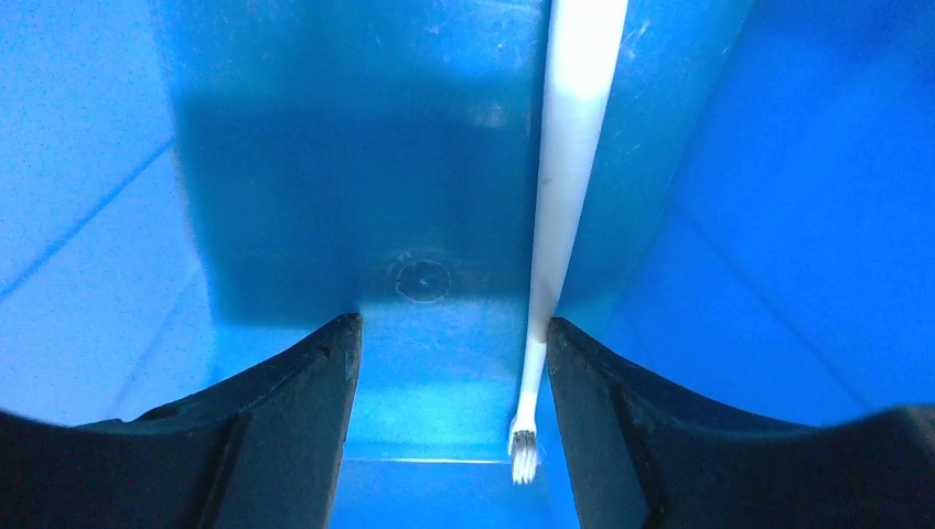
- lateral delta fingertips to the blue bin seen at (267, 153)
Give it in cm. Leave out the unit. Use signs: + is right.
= -4
